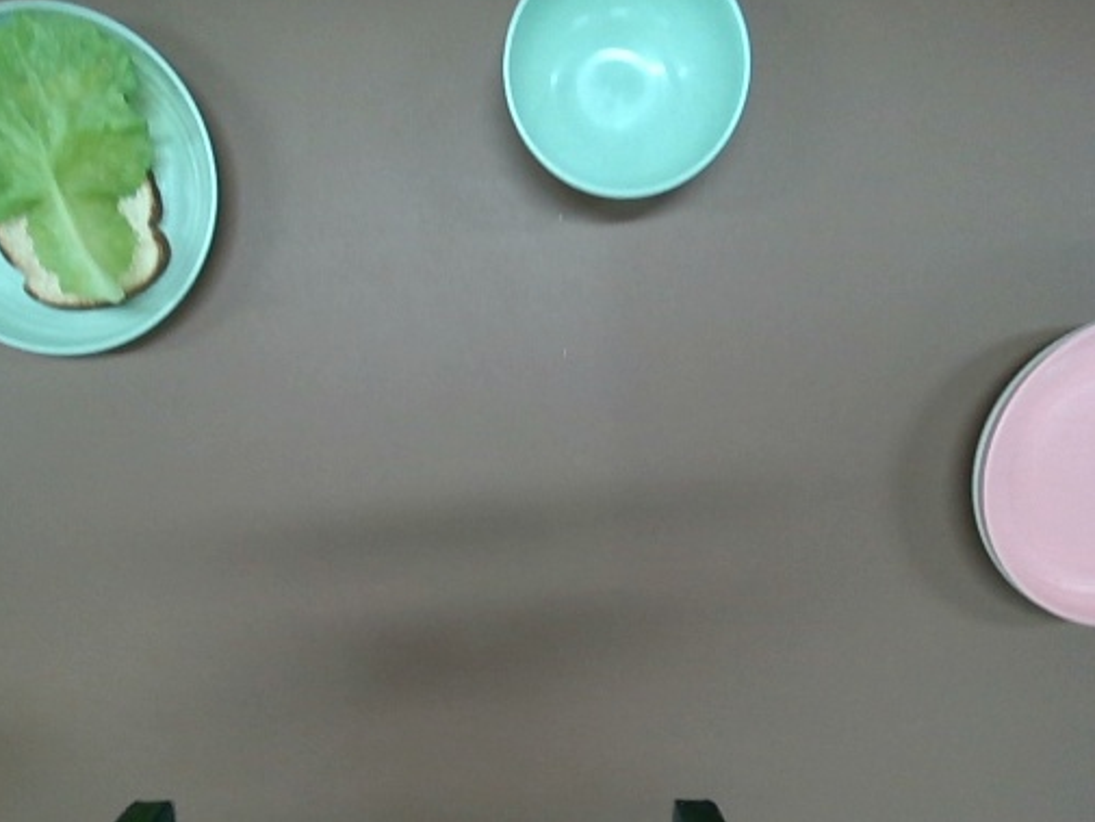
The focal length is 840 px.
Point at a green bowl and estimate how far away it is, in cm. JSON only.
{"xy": [625, 63], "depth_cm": 49.2}
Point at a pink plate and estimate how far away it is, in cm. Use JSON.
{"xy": [1072, 450], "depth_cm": 53.7}
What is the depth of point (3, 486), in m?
0.553
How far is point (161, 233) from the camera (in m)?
0.517
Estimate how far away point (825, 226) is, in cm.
51.9
